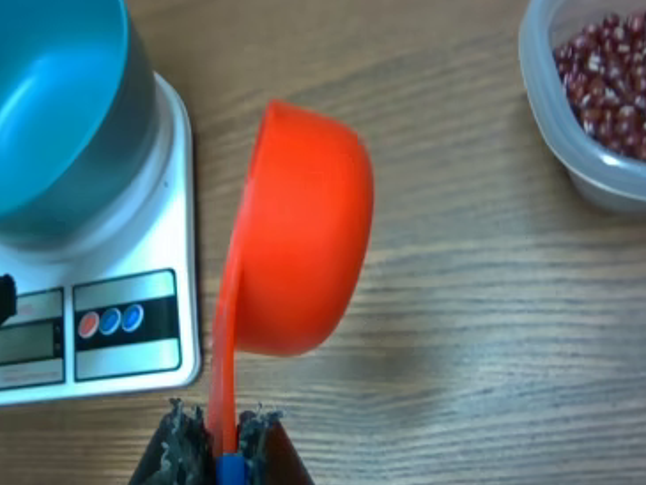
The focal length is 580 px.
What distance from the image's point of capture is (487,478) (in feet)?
0.865

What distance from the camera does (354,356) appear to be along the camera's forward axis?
29.4cm

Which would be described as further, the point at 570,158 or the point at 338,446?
the point at 338,446

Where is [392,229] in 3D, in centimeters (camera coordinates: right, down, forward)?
(3.5, -0.7, 31.2)

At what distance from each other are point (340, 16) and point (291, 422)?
0.814 ft

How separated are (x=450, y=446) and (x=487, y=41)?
21.9 cm

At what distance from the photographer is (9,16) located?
32.6 cm

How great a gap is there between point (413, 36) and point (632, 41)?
0.117m

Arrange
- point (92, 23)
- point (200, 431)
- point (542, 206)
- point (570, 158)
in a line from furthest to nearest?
point (92, 23) > point (542, 206) > point (570, 158) > point (200, 431)

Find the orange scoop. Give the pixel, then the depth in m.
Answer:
(296, 229), 0.116 m

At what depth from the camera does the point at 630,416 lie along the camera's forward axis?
0.261 metres

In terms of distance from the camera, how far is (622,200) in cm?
26.3

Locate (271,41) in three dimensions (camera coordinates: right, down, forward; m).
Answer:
(-0.034, -0.132, 0.375)

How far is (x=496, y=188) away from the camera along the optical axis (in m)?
0.307

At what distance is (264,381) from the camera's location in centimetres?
29.9

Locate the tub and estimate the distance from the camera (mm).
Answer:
(563, 149), 235 mm

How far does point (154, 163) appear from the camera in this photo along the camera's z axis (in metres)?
0.316

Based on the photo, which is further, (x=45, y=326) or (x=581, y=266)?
(x=45, y=326)

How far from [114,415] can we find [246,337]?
0.225 metres
